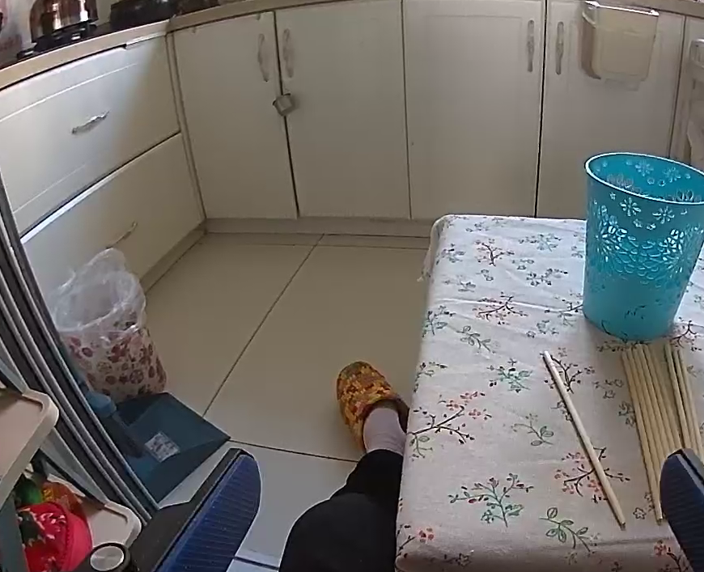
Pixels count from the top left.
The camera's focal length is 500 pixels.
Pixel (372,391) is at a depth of 914 mm.
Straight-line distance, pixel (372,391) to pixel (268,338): 401 mm.
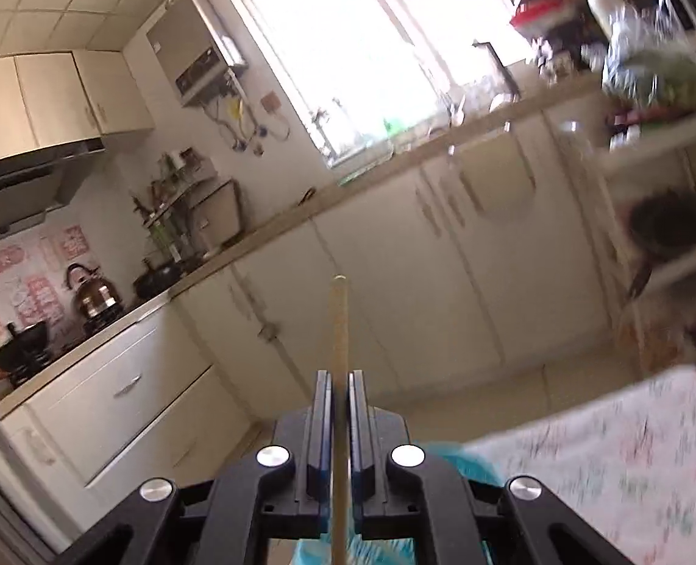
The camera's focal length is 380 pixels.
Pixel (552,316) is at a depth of 1001 mm.
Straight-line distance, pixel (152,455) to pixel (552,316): 1418 mm.
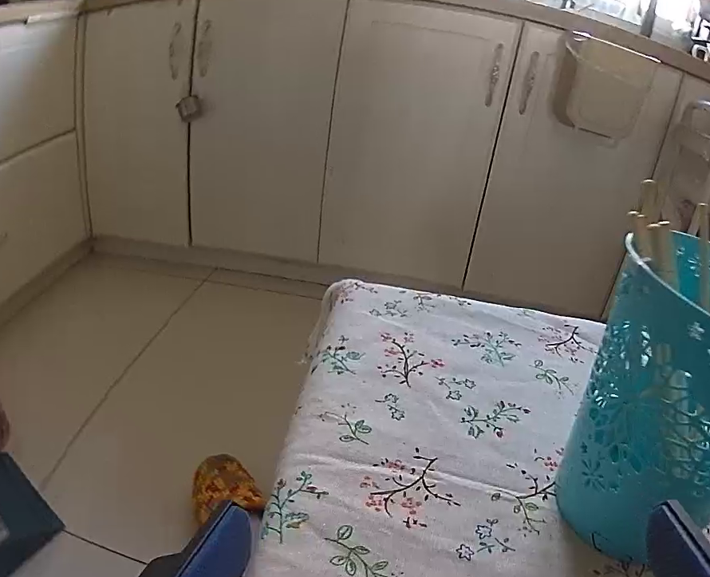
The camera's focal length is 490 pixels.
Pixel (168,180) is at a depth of 1226 mm.
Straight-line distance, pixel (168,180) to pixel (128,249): 270 mm.
